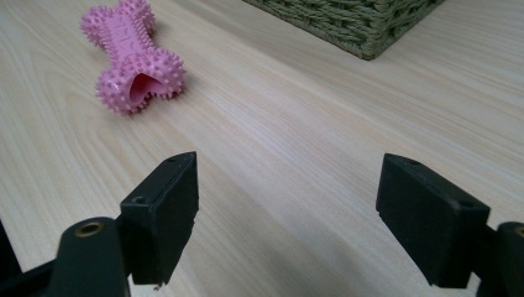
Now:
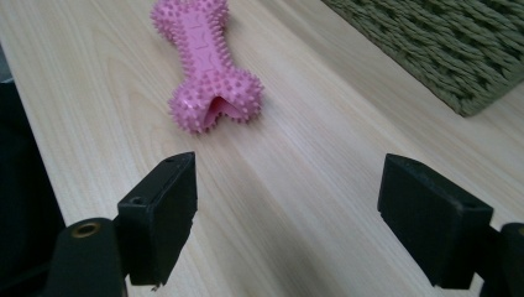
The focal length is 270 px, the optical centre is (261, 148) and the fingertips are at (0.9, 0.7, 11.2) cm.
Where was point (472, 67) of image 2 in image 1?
[356, 12]
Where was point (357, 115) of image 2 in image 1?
[275, 75]
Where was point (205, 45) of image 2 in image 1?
[127, 37]
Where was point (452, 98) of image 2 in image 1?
[354, 46]
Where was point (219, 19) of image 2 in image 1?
[143, 20]
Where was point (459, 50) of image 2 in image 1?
[342, 1]
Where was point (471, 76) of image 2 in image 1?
[358, 20]
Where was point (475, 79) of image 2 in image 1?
[362, 23]
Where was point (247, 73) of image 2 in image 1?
[165, 51]
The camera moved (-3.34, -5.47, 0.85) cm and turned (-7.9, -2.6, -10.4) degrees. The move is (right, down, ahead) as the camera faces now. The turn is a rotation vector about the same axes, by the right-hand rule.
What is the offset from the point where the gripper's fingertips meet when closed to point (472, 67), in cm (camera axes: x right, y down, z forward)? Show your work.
In image 1: (356, 12)
Lens distortion: small
Without the rotation = (356, 12) rotated by (7.9, 2.6, 10.4) degrees = (407, -18)
Parallax in y = -18 − 67 = -85 px
Pixels from centre = -18 − 148 = -166 px
Depth = (focal length × move down − pixels from centre × move ahead) ÷ parallax = (270 × (-5.47) − (-166) × 0.85) ÷ (-85) = (-1476.9 − (-141.1)) ÷ (-85) = -1335.8 ÷ (-85) = 15.7 cm
Right of the camera ≈ 12.4 cm
Down from the camera ≈ -4.8 cm
From the fingertips = (right, down, depth) − fingertips = (12.4, -4.8, 15.7) − (0.9, 0.7, 11.2) = (11.5, -5.5, 4.5) cm
Between the fingers? no
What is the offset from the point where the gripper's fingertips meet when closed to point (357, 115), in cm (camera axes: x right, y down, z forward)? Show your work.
In image 1: (275, 75)
Lens distortion: small
Without the rotation = (275, 75) rotated by (7.9, 2.6, 10.4) degrees = (305, 38)
Parallax in y = 38 − 115 = -77 px
Pixels from centre = 38 − 148 = -110 px
Depth = (focal length × move down − pixels from centre × move ahead) ÷ parallax = (270 × (-5.47) − (-110) × 0.85) ÷ (-77) = (-1476.9 − (-93.5)) ÷ (-77) = -1383.4 ÷ (-77) = 18.0 cm
Right of the camera = (x − centre x) × depth ÷ focal length = (357 − 261) × 18.0 ÷ 270 = 6.4 cm
Down from the camera = (y − centre y) × depth ÷ focal length = (115 − 148) × 18.0 ÷ 270 = -2.2 cm
From the fingertips = (right, down, depth) − fingertips = (6.4, -2.2, 18.0) − (0.9, 0.7, 11.2) = (5.5, -2.9, 6.8) cm
Between the fingers? no
